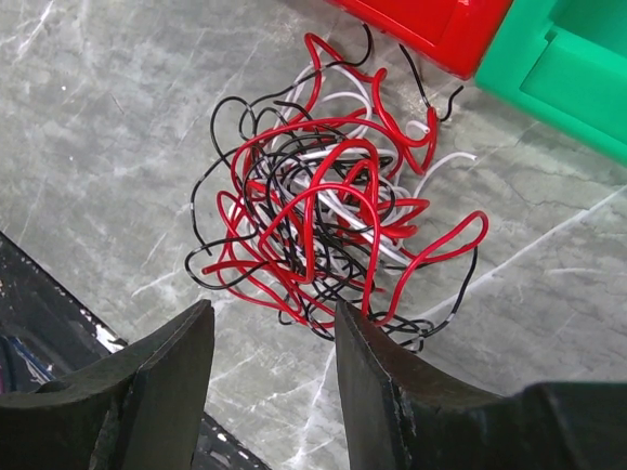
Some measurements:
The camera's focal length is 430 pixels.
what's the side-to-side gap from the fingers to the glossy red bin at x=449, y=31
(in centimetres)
Right by 6.0 centimetres.
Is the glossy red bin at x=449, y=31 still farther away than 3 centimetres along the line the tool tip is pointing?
Yes.
